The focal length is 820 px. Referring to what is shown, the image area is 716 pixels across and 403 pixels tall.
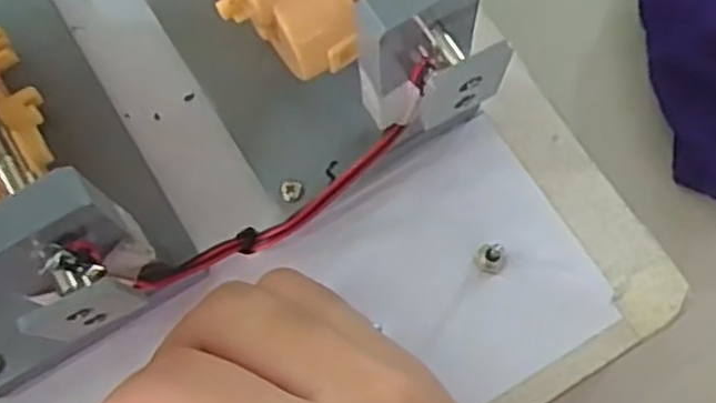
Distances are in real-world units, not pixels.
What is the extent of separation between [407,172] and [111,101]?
96mm

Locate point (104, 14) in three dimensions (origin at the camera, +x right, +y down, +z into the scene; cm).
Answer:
(-8.2, -6.0, 26.9)

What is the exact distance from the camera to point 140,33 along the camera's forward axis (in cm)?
26.5

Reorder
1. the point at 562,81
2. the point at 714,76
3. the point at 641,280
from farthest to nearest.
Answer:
the point at 562,81, the point at 714,76, the point at 641,280

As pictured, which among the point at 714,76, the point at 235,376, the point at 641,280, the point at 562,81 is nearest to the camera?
the point at 235,376

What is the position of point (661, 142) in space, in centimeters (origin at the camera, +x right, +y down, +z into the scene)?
(12.0, -2.3, 32.5)

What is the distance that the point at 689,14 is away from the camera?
0.993 ft

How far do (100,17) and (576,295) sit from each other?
0.17m

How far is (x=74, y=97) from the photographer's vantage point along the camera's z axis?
25.5cm

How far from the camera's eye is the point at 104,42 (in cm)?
26.7

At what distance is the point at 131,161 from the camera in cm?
24.9

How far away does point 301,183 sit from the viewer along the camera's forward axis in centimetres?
24.2

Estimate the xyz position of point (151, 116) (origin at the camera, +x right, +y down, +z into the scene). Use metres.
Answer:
(-0.064, -0.027, 0.259)

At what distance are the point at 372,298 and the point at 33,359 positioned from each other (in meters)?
0.10

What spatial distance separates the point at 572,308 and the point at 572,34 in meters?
0.14

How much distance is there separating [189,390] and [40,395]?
76 mm

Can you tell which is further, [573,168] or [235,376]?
[573,168]

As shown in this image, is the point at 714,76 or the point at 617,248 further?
the point at 714,76

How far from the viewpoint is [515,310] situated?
0.24m

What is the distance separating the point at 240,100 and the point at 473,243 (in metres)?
0.08

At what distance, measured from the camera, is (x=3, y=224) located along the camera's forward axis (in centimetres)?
16.4

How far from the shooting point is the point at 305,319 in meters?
0.19

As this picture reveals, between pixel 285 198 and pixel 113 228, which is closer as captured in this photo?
pixel 113 228
